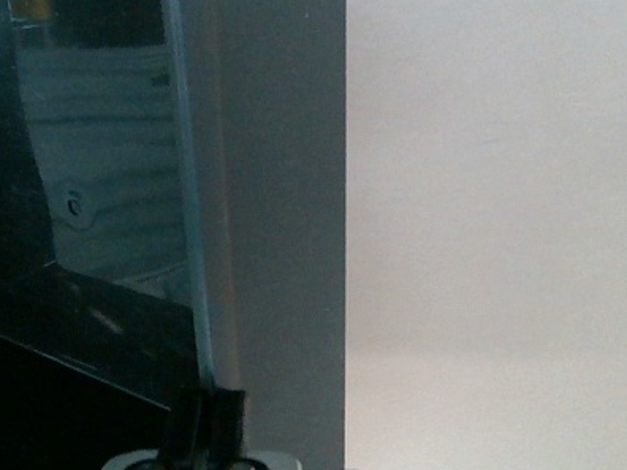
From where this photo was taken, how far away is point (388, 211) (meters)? Approximately 0.375 m.
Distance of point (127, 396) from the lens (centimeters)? Around 31.6 cm.
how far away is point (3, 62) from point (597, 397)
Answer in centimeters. Estimated: 41.7 cm.
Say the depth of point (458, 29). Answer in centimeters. Its depth is about 33.3 cm.
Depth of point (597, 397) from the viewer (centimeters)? Approximately 42.9 cm.
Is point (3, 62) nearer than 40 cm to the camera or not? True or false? true
